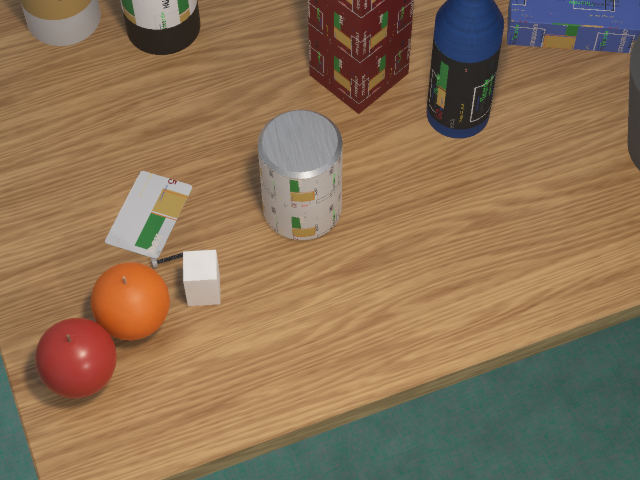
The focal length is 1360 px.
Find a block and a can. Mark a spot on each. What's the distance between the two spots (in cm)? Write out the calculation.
Block: pixel (201, 277), depth ≈ 118.4 cm
Can: pixel (301, 174), depth ≈ 116.5 cm
Offset in the image plane ≈ 12.5 cm
Depth offset = 118.4 - 116.5 = 1.9 cm
Distance = sqrt(offset in the image plane^2 + depth offset^2) = sqrt(12.5^2 + 1.9^2) = 12.6 cm
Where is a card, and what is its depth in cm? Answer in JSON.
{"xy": [148, 214], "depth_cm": 127.3}
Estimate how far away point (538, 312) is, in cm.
121.6
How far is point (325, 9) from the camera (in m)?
1.247
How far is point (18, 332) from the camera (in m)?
1.211
